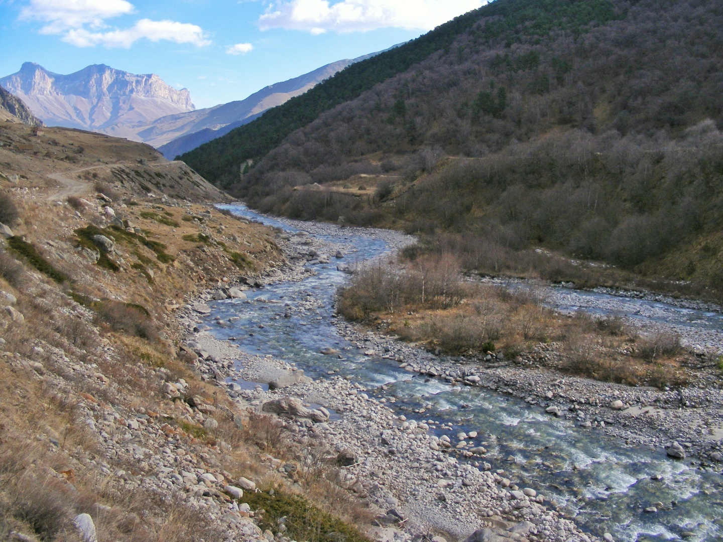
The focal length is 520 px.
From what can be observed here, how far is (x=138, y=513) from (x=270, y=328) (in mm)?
17216

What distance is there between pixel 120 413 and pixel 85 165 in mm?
67710

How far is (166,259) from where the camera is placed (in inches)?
1196

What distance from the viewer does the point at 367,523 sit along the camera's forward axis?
9711mm

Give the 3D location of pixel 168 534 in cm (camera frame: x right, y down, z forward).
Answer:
(-238, 326, 643)

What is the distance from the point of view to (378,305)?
25.9 m

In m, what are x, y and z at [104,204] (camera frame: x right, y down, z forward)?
(-17.22, -4.45, 34.72)

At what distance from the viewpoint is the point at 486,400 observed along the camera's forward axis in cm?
1652

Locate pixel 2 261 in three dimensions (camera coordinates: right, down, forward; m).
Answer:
(-10.23, -0.28, 14.79)

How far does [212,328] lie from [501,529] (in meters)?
16.6

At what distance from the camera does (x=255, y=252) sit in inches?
1537

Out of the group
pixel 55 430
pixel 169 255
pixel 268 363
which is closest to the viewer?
pixel 55 430

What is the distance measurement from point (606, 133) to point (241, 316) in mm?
56134

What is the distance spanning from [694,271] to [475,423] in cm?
2407

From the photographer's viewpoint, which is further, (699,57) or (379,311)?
(699,57)

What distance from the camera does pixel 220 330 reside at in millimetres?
23359

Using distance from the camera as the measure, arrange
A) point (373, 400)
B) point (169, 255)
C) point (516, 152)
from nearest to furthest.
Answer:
point (373, 400), point (169, 255), point (516, 152)

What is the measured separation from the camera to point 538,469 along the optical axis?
12359 mm

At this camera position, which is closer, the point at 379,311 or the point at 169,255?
the point at 379,311

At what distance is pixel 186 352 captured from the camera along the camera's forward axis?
18484 mm

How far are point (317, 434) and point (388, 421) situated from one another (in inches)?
89.5

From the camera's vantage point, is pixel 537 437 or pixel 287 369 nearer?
pixel 537 437

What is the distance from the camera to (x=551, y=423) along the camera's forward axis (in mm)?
14938
